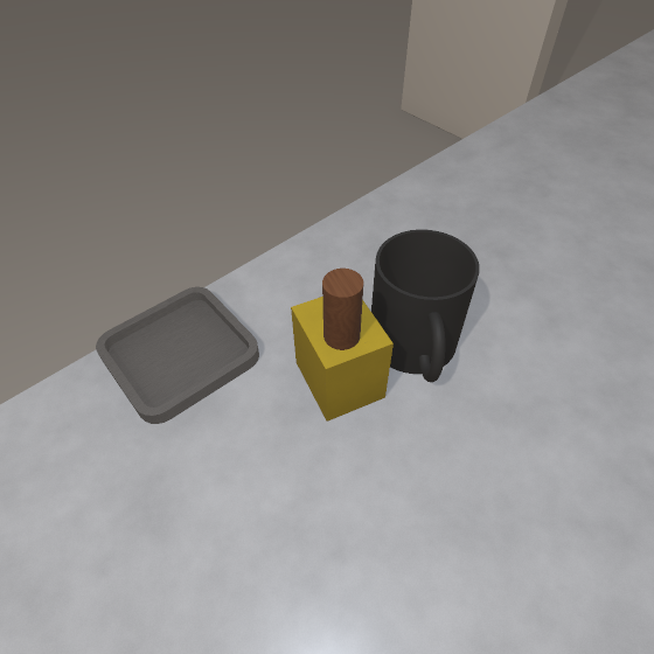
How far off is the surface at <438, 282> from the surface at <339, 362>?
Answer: 15.7 cm
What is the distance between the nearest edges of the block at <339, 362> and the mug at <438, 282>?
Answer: 1.4 cm
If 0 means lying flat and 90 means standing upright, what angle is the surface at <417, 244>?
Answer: 90°
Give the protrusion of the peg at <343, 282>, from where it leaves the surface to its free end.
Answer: 5.9 cm
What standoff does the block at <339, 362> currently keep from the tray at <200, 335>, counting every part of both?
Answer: 3.6 cm
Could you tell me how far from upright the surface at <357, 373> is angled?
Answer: 0°
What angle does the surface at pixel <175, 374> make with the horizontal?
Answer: 0°
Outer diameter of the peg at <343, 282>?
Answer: 2.9 cm
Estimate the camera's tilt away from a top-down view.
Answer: 40°
